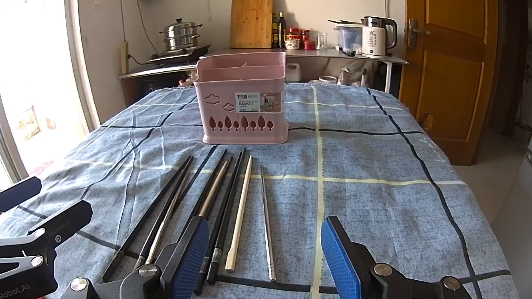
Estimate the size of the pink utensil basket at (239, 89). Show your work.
True size ≈ 14.0 cm
Edge pixels: (197, 99), (283, 97)
Apparent size = √((283 − 197)² + (99 − 97)²) = 86 px
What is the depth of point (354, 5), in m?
1.41
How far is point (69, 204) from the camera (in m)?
0.28
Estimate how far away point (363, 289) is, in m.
0.07
